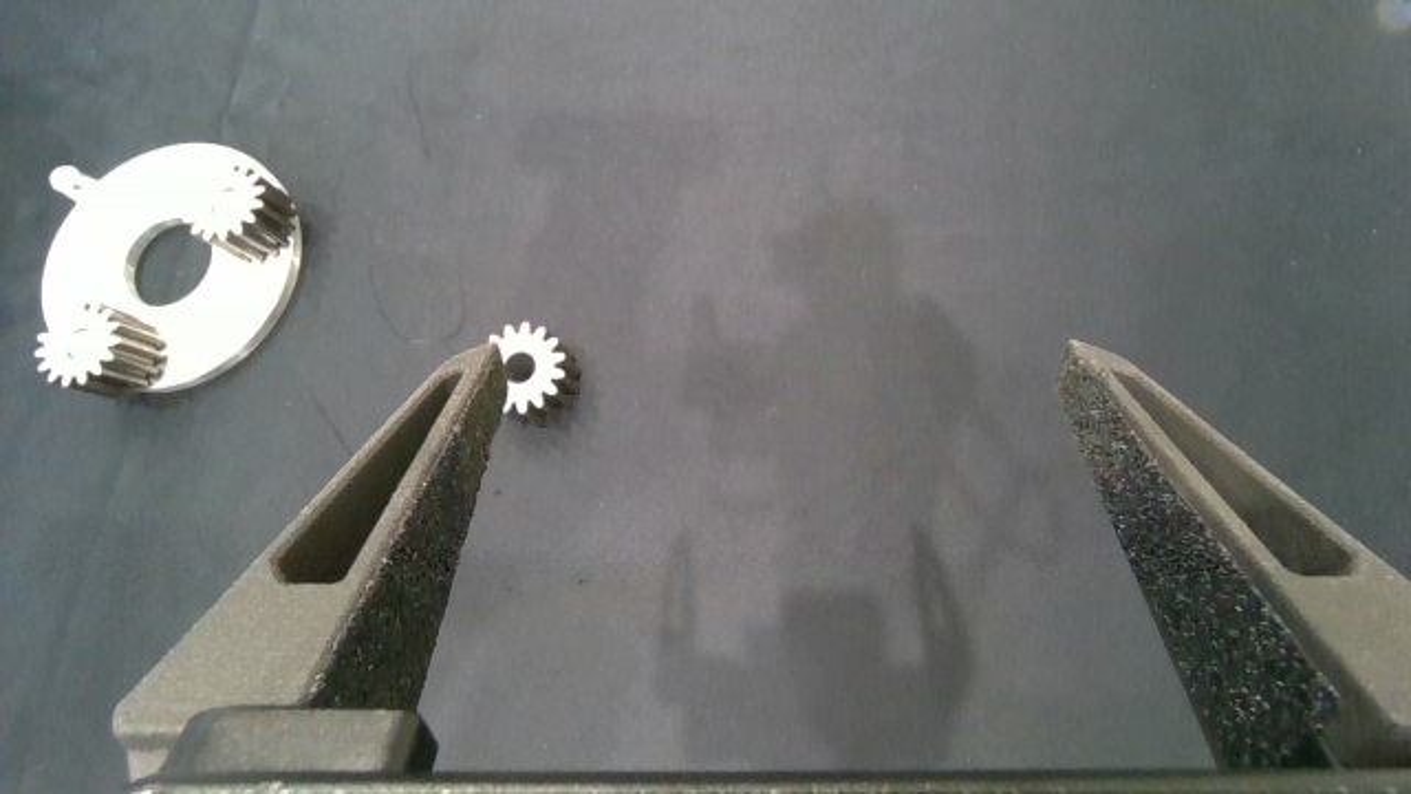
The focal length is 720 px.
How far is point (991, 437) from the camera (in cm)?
31.6
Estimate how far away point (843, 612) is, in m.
0.30
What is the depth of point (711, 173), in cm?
36.1
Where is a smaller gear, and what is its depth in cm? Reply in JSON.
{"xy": [541, 365], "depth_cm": 31.8}
